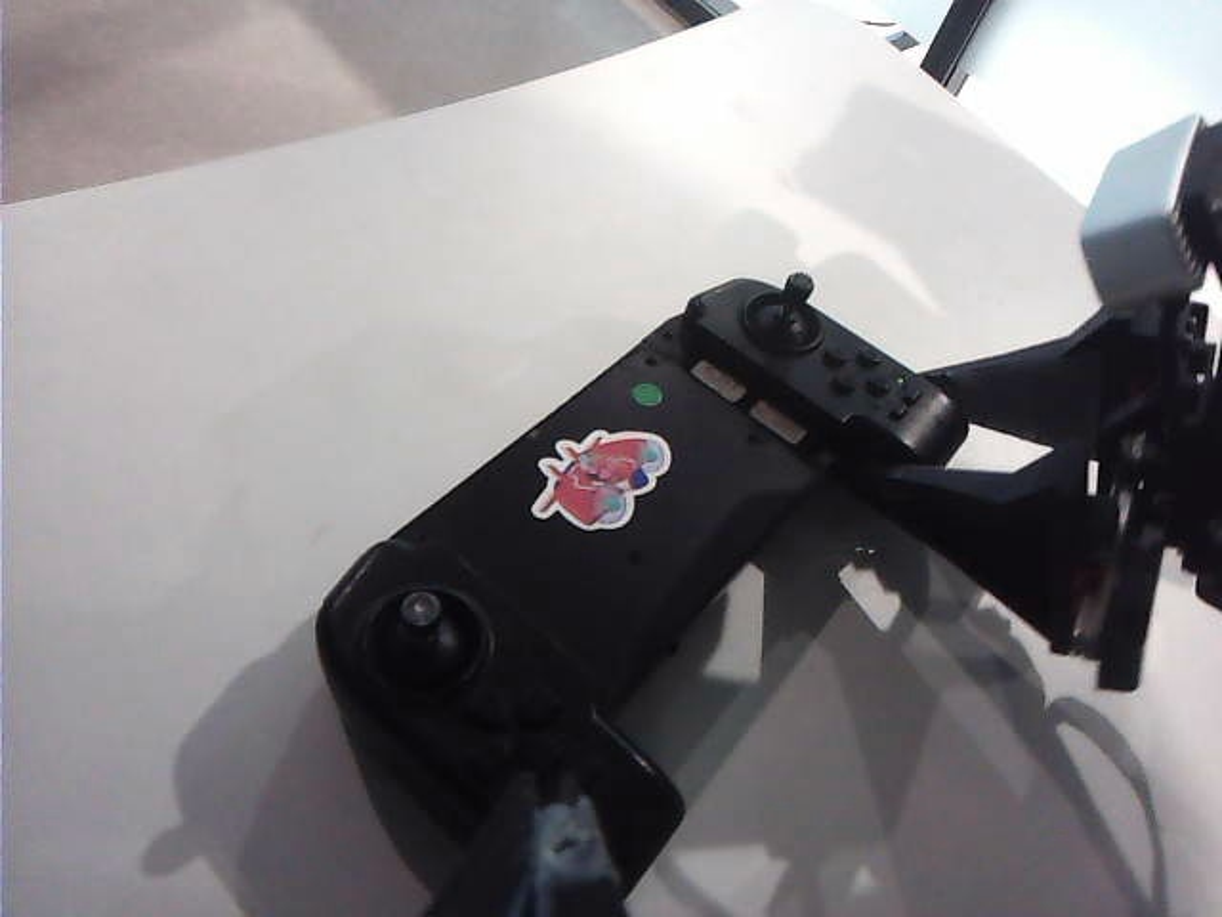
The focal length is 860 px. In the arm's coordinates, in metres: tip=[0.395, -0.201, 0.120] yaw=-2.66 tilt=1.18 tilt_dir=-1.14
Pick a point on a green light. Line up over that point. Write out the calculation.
Green light: pixel (648, 400)
Where the gripper would land: below the picture
Offset right in the picture ~ 0.031 m
Offset up in the picture ~ 0.170 m
Picture right, in the arm's axes = (cos(yaw), sin(yaw)) = (cos(-2.66), sin(-2.66)) = (-0.886, -0.463)
Picture up, in the arm's axes = (-sin(yaw), cos(yaw)) = (0.463, -0.886)
Move = offset right * picture right + offset up * picture up = 0.031 * (-0.886, -0.463) + 0.170 * (0.463, -0.886) = (0.051, -0.165) m
New position = tip + move = (0.395, -0.201) + (0.051, -0.165) = (0.446, -0.366) m
Length of the move = sqrt(0.051**2 + (-0.165)**2) = 0.173 m
Lined up before moving (within 0.02 m)? 0.173 >= 0.02, so no
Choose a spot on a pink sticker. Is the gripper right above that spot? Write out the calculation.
Pink sticker: pixel (602, 480)
Where the gripper would land: below the picture
Offset right in the picture ~ 0.017 m
Offset up in the picture ~ 0.134 m
Picture right, in the arm's axes = (cos(yaw), sin(yaw)) = (cos(-2.66), sin(-2.66)) = (-0.886, -0.463)
Picture up, in the arm's axes = (-sin(yaw), cos(yaw)) = (0.463, -0.886)
Move = offset right * picture right + offset up * picture up = 0.017 * (-0.886, -0.463) + 0.134 * (0.463, -0.886) = (0.047, -0.127) m
New position = tip + move = (0.395, -0.201) + (0.047, -0.127) = (0.442, -0.328) m
Length of the move = sqrt(0.047**2 + (-0.127)**2) = 0.135 m
Lined up (within 0.02 m)? 0.135 >= 0.02, so no
